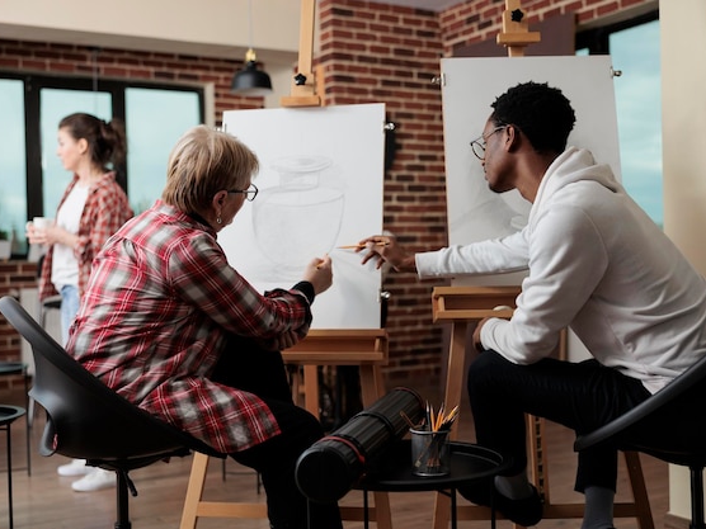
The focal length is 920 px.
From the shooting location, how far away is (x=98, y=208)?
12.4 feet

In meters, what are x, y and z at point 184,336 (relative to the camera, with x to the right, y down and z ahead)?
(-0.37, 0.16, 2.05)

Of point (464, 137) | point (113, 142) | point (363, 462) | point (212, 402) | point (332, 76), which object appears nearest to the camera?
point (363, 462)

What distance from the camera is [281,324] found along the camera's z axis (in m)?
2.15

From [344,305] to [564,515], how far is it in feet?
2.94

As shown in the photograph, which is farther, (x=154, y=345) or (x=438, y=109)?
(x=438, y=109)

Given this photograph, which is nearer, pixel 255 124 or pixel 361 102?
pixel 255 124

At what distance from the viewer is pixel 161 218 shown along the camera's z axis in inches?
82.1

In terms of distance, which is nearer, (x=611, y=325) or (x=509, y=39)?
(x=611, y=325)

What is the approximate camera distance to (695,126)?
2819 mm

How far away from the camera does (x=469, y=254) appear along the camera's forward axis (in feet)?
8.94

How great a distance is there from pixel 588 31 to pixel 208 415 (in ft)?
13.3

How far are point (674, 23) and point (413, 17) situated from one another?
3527mm

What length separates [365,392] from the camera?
268cm

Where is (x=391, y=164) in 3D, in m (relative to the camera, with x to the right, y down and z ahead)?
(0.26, -0.67, 6.09)

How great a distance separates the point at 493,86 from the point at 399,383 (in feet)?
11.5

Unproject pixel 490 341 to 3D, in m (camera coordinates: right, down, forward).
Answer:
(0.32, 0.18, 2.16)

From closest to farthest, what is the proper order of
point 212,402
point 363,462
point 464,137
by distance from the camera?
point 363,462 < point 212,402 < point 464,137

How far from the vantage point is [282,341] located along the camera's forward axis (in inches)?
86.6

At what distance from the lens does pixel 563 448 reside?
4297 mm

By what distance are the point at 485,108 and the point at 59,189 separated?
14.8 feet

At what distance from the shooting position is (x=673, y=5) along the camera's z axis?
2.89m

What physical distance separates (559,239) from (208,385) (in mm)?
822
